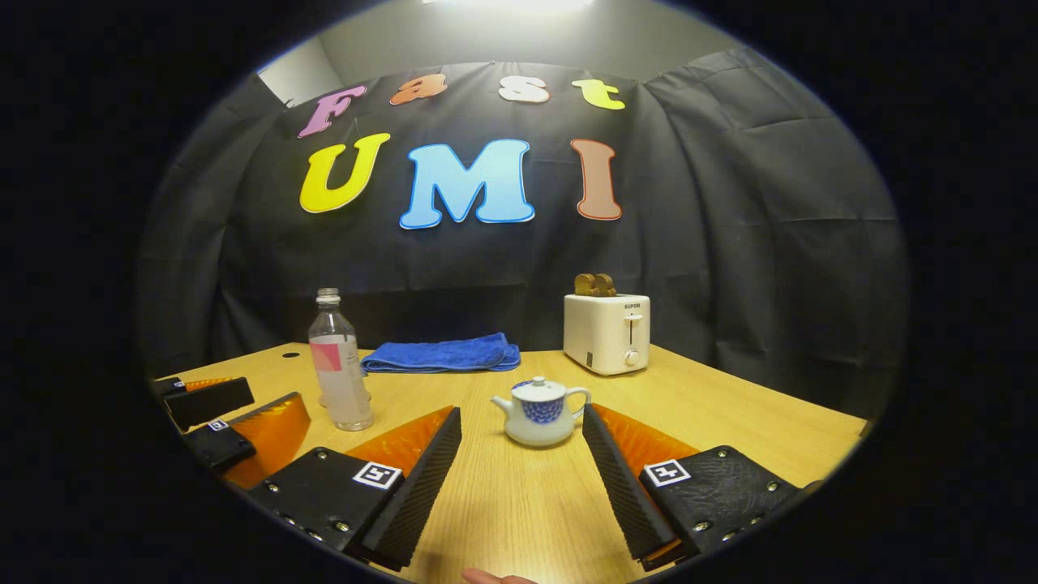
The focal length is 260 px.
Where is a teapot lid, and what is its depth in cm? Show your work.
Location: (538, 390)
Opposite edges: (511, 391), (564, 386)
Apparent size = √((564 − 511)² + (391 − 386)²) = 53 px
True size ≈ 5.7 cm
Depth = focal length × true size ÷ apparent size = 260 × 5.7 ÷ 53 = 28.0 cm
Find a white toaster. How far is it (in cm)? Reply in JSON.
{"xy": [606, 321], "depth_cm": 44.5}
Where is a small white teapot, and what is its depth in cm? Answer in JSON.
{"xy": [538, 427], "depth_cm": 24.1}
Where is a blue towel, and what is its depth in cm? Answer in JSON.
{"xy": [481, 354], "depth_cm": 54.8}
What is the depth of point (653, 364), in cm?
50.2
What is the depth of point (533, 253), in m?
0.655
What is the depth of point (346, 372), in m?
0.236
